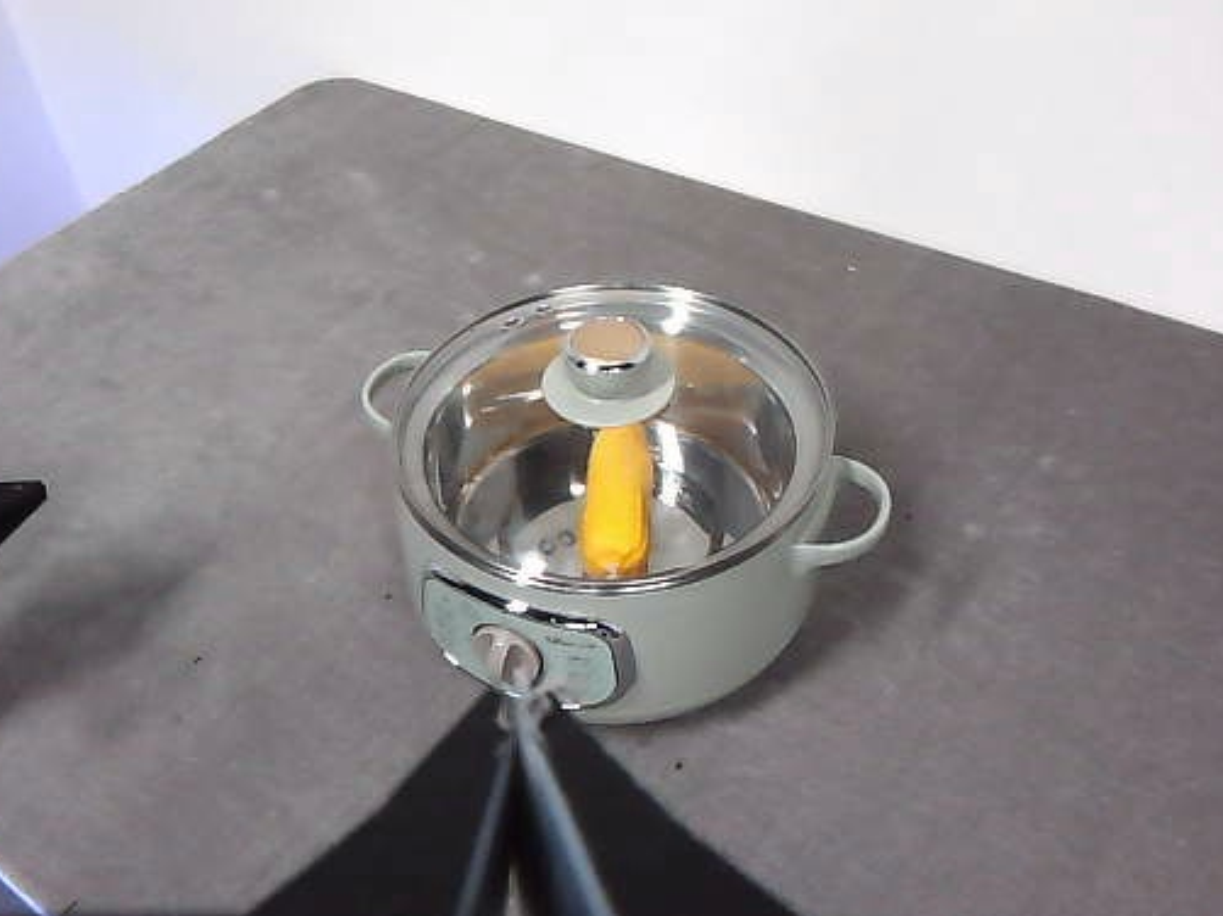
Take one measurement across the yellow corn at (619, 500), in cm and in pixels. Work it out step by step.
Actual span ≈ 3.6 cm
Edges: (586, 499), (650, 502)
Apparent span = sqrt((650 - 586)^2 + (502 - 499)^2) = 64 px
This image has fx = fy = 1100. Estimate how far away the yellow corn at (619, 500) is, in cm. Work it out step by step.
Distance = focal length * actual span / apparent span = 1100 * 3.6 / 64 = 61.9 cm
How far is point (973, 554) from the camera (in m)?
0.686
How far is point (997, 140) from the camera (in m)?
0.820
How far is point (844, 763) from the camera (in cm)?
59.7
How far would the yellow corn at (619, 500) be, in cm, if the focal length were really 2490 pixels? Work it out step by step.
Distance = focal length * actual span / apparent span = 2490 * 3.6 / 64 = 140.1 cm
